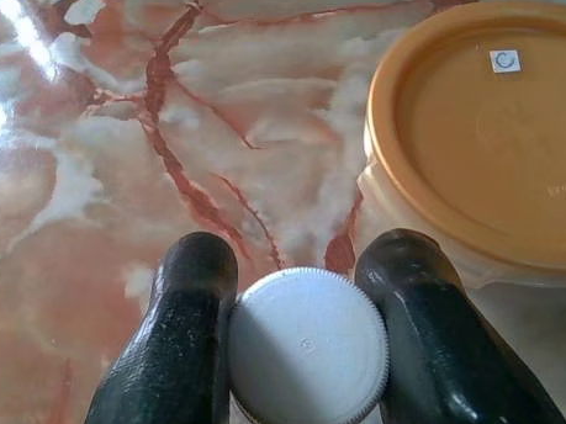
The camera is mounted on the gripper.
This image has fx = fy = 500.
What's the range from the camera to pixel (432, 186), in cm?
approximately 18.8 centimeters
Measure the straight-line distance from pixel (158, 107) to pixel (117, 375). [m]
approximately 0.240 meters
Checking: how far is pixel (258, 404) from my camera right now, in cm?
approximately 7.7 centimeters
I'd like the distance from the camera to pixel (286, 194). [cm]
approximately 25.4 centimeters
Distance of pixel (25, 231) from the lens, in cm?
approximately 24.9 centimeters
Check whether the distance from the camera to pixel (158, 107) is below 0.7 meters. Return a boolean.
true
